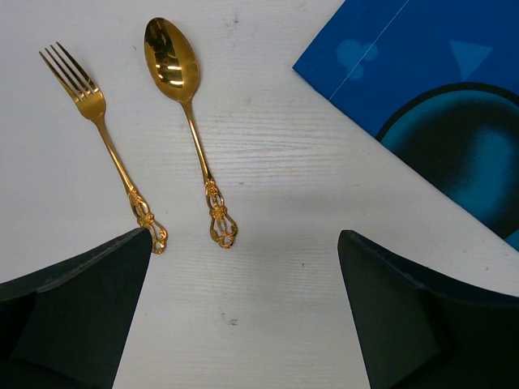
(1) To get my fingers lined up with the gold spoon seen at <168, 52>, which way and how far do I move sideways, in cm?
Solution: 6.8 cm left
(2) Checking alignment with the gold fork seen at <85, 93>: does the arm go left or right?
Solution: left
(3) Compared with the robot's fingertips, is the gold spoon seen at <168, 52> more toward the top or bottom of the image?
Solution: top
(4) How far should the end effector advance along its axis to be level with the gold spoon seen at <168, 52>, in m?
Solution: 0.175 m
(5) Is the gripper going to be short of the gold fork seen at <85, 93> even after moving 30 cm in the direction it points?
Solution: no
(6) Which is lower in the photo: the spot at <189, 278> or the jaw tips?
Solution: the spot at <189, 278>
